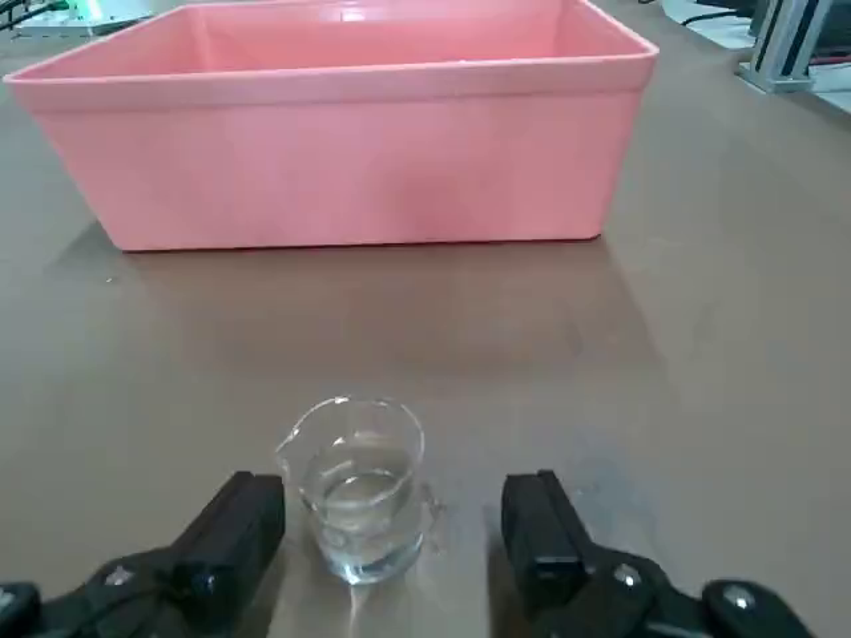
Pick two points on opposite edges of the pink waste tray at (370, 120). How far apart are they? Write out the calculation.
True span ≈ 29.9 cm
Edges: (44, 130), (634, 115)
Apparent span = √((634 - 44)² + (130 - 115)²) = 590 px
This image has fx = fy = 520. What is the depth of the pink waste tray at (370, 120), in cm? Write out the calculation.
Distance from the camera = focal length · true span / apparent span = 520 · 29.9 / 590 = 26.4 cm
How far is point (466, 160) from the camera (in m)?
0.269
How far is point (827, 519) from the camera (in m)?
0.167
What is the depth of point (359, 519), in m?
0.172
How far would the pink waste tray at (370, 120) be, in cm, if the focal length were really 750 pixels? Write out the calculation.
Distance from the camera = focal length · true span / apparent span = 750 · 29.9 / 590 = 38.0 cm
